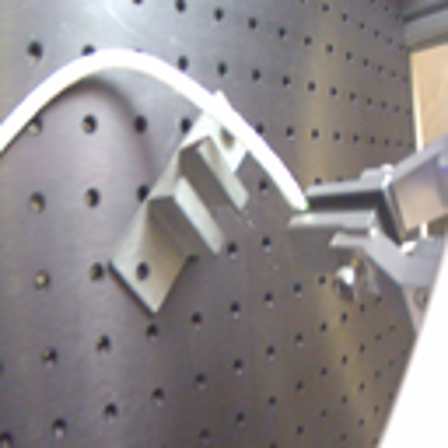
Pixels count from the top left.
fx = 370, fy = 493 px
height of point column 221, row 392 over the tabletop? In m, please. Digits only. 0.000
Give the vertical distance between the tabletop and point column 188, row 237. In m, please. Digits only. 0.017
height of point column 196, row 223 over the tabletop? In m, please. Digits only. 0.029
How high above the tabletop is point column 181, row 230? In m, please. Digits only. 0.016
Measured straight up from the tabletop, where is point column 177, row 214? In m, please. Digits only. 0.022
